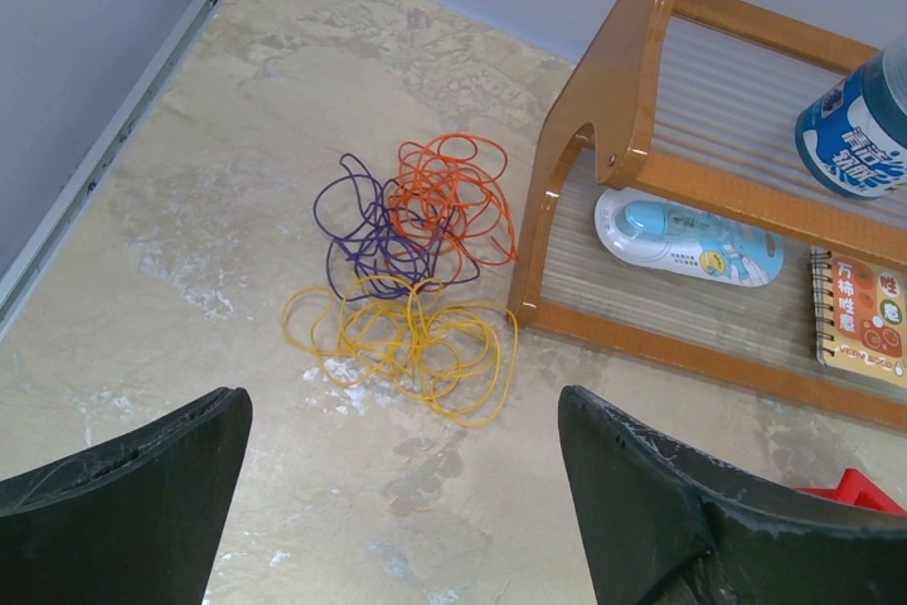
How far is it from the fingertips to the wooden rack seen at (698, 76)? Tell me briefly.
That's about 28.2 centimetres.
